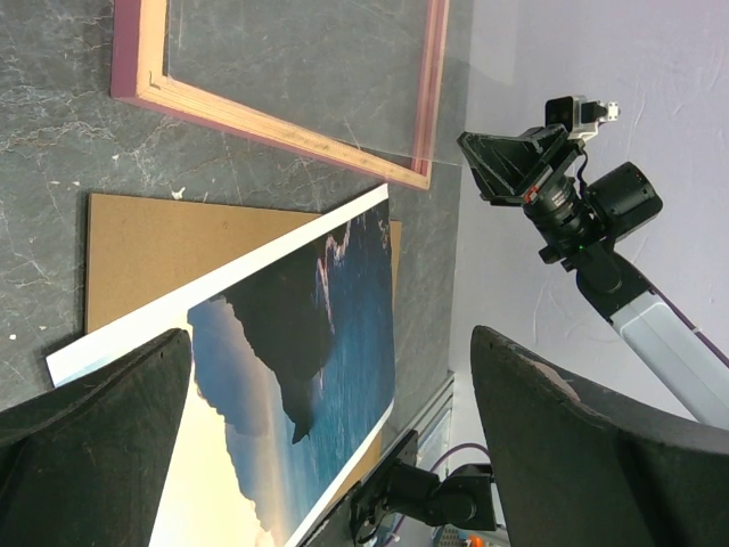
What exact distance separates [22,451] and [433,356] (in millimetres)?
759

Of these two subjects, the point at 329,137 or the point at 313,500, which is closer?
the point at 329,137

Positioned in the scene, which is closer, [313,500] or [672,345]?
[313,500]

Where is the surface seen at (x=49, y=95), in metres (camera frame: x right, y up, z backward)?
(-0.143, 0.081, -0.213)

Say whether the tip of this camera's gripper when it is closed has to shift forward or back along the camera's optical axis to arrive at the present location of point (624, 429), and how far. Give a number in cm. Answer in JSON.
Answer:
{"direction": "back", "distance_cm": 7.2}

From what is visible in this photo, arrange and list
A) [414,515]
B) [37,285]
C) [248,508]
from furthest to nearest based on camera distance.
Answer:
1. [414,515]
2. [248,508]
3. [37,285]

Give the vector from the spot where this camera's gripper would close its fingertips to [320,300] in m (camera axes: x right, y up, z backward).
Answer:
(-0.029, -0.005, -0.297)

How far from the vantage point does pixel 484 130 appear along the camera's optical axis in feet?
2.703

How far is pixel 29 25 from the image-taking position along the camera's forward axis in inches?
7.96

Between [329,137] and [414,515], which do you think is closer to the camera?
[329,137]

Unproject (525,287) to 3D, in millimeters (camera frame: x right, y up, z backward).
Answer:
(268, -24, -842)

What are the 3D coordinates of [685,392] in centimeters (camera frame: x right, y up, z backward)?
(32.8, -12.2, -52.1)

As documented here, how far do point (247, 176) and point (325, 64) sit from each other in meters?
0.137

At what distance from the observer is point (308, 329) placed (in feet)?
1.420

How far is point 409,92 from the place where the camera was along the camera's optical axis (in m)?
0.578

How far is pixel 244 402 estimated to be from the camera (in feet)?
1.197

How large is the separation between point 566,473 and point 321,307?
36.9cm

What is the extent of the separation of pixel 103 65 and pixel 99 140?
37mm

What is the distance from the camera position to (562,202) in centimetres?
54.4

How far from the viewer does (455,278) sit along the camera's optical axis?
882 mm

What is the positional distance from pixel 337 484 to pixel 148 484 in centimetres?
45.5

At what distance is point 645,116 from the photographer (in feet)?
2.383

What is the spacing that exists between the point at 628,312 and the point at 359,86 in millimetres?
368

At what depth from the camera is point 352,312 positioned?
0.507 m

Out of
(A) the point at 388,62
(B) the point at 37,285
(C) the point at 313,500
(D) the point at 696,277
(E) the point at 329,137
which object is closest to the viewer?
(B) the point at 37,285

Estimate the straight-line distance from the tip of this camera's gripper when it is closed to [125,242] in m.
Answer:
0.162

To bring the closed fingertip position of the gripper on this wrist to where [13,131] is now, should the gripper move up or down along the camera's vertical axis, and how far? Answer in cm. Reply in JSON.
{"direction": "up", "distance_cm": 8.0}
